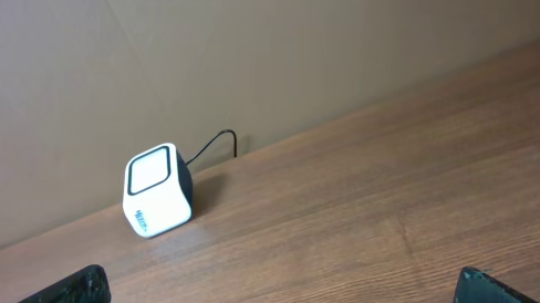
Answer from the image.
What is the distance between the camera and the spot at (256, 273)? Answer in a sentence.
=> I'd estimate 0.373 m.
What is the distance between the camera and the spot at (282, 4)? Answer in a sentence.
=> I'd estimate 0.557 m.
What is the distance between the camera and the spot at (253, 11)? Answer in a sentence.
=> I'd estimate 0.562 m.
